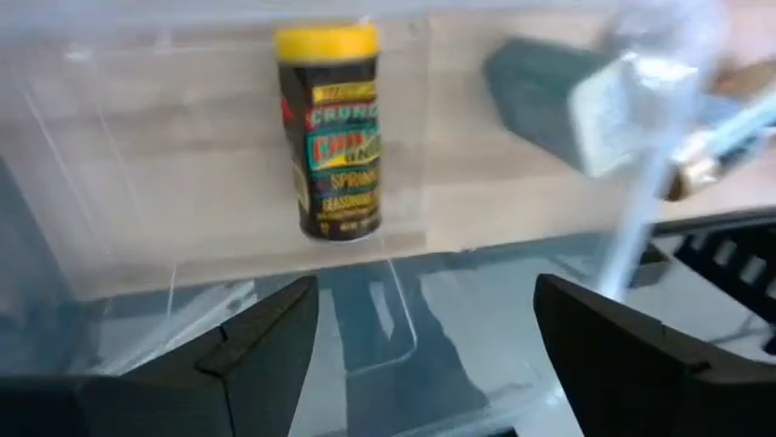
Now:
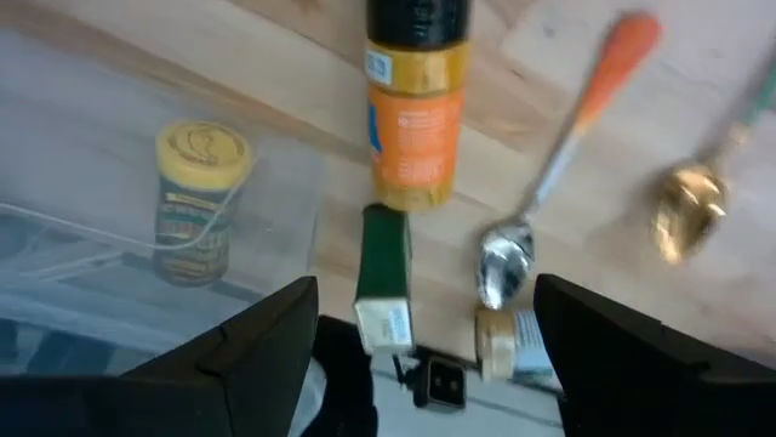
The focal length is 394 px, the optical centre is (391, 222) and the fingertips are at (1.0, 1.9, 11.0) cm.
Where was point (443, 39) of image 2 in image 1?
out of view
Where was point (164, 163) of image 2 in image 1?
[297, 43]
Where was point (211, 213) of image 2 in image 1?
[364, 103]
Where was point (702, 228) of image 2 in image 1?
out of view
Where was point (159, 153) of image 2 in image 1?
[287, 43]
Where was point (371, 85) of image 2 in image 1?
out of view
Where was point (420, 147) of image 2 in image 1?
out of view
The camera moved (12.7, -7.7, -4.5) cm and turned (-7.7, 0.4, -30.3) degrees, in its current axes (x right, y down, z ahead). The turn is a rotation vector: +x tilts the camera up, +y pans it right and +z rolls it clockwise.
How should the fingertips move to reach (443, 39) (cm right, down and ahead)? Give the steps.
In image 1: out of view, so can't triangulate
Depth by eye ≈ 15.4 cm
Right of the camera = (x - centre x) × depth / focal length = (443 - 391) × 15.4 / 394 = 2.0 cm
Down from the camera = (y - centre y) × depth / focal length = (39 - 222) × 15.4 / 394 = -7.2 cm
From the fingertips = (right, down, depth) - fingertips = (2.0, -7.2, 15.4) - (1.0, 1.9, 11.0) = (1.0, -9.1, 4.4) cm
Is that point where the fingertips would close? no
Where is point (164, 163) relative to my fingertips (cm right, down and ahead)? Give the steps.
In image 1: (297, 43)
Lens distortion: small
Without the rotation = (297, 43) rotated by (7.7, -0.4, 30.3) degrees = (413, -50)
Disparity in x = 413 - 164 = 249 px
Pixels from centre = 413 - 391 = 22 px
Depth = (focal length × move right - pixels from centre × move ahead) / disparity = (394 × 12.7 - 22 × (-4.5)) / 249 = (5003.8 - (-99)) / 249 = 5102.8 / 249 = 20.5 cm
Right of the camera = (x - centre x) × depth / focal length = (164 - 391) × 20.5 / 394 = -11.8 cm
Down from the camera = (y - centre y) × depth / focal length = (163 - 222) × 20.5 / 394 = -3.1 cm
From the fingertips = (right, down, depth) - fingertips = (-11.8, -3.1, 20.5) - (1.0, 1.9, 11.0) = (-12.8, -5.0, 9.5) cm
Is that point where the fingertips would close? no
